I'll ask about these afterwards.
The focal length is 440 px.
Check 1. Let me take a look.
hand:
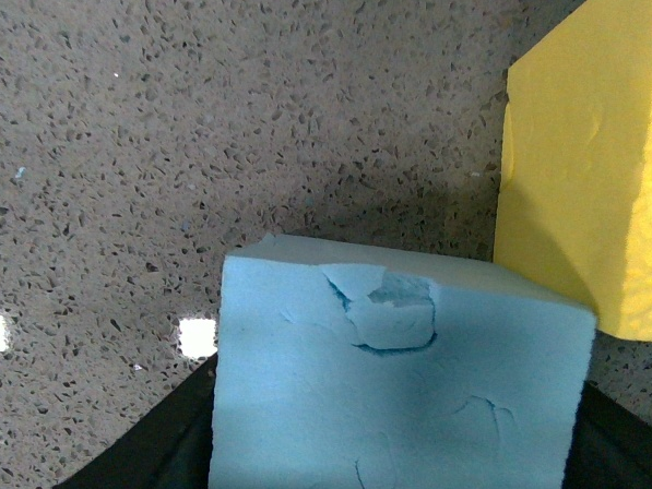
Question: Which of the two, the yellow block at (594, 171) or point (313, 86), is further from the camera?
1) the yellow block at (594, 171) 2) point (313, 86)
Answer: 2)

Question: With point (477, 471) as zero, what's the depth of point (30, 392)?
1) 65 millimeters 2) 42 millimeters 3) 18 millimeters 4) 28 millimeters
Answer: 1)

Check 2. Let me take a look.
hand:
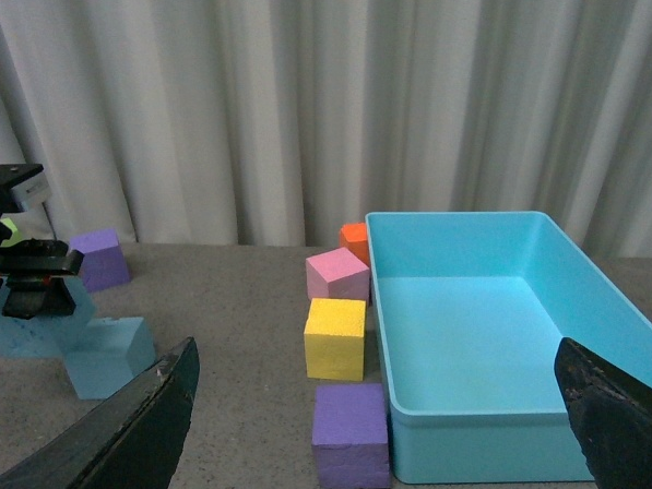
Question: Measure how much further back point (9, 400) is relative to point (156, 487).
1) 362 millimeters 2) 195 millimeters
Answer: 1)

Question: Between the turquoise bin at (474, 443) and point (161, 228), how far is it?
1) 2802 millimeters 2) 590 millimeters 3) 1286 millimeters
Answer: 2)

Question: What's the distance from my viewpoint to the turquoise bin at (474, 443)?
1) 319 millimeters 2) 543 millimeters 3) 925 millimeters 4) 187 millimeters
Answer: 1)

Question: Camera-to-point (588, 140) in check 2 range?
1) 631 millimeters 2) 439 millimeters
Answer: 1)

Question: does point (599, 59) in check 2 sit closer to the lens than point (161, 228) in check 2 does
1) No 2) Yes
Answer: 2)

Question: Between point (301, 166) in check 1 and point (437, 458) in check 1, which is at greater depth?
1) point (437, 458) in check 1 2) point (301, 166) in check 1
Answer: 2)

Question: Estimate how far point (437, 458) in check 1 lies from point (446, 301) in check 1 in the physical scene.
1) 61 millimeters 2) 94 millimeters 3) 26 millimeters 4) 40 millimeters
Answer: 3)

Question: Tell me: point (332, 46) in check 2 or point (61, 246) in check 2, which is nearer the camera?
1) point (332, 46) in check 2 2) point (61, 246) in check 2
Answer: 2)

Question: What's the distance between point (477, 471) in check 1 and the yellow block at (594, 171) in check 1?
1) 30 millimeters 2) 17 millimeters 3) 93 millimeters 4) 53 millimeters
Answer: 4)

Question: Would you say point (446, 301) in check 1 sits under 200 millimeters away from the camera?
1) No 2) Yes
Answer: 2)

